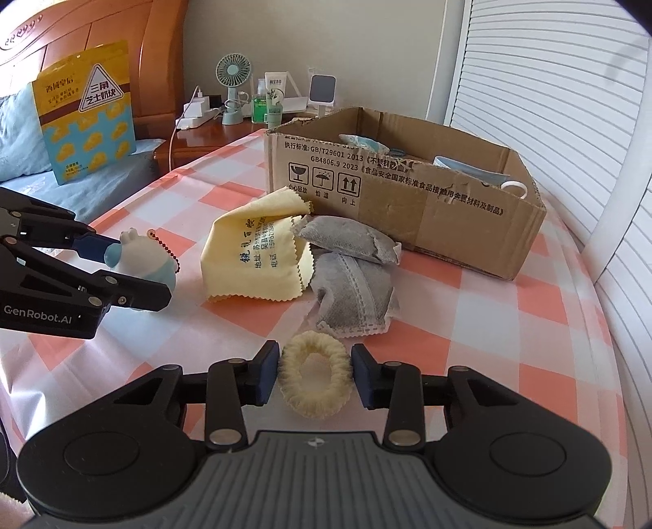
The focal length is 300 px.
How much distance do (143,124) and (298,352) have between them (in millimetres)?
910

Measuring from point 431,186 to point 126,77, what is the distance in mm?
748

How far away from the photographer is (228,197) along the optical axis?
0.317 m

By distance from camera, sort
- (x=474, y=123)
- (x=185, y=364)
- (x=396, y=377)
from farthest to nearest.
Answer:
(x=474, y=123) > (x=185, y=364) > (x=396, y=377)

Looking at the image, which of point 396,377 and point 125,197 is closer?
point 396,377

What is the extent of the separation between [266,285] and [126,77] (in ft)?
2.345

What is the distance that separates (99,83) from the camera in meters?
0.462

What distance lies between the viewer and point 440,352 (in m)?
0.185

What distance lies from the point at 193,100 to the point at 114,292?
2.694ft

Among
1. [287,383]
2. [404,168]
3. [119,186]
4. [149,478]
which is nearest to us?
[149,478]

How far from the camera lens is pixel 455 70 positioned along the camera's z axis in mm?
737

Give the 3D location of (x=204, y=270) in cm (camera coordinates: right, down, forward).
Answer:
(-7.9, -0.6, 20.7)

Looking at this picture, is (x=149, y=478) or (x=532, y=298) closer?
(x=149, y=478)

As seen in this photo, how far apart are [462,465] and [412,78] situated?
1082 millimetres

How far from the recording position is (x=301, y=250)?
23.7 centimetres

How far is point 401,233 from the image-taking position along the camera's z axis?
0.838 ft

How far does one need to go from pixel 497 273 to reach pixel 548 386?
110mm

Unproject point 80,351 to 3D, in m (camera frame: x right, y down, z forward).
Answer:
(-0.164, 0.050, 0.160)

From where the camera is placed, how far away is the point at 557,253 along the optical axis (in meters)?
0.282

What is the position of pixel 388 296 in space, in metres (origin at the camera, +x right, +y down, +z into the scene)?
(0.048, 0.011, 0.196)

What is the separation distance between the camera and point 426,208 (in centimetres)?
23.0

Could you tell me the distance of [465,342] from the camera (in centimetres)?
19.0

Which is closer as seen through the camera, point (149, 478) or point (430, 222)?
point (149, 478)
